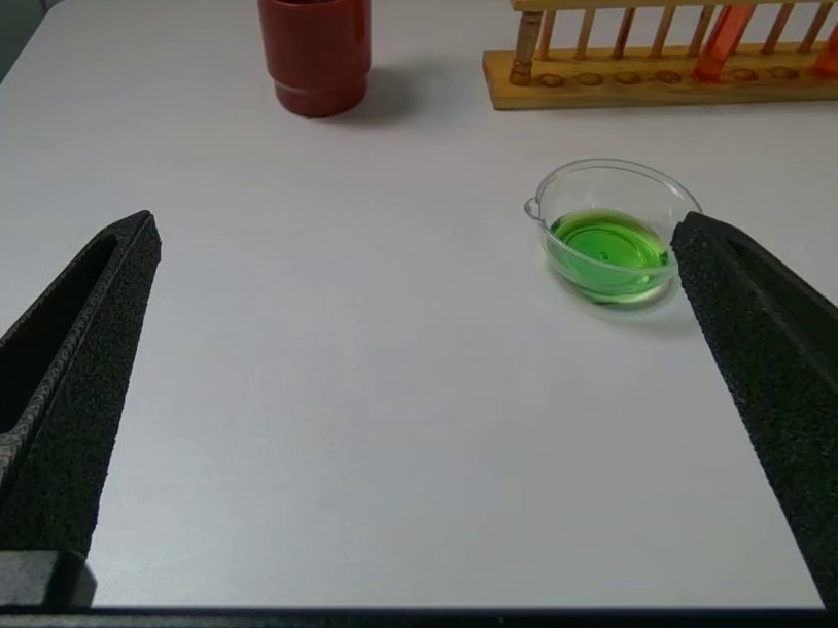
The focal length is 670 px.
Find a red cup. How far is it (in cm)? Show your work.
Location: (316, 32)
Opposite edges: (263, 36), (370, 36)
Apparent size = 370 − 263 = 107 px
Physical size ≈ 7.3 cm
Distance = focal length × physical size ÷ apparent size = 670 × 7.3 ÷ 107 = 45.7 cm
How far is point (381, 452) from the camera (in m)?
0.307
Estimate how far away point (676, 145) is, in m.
0.459
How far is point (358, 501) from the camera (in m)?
0.291
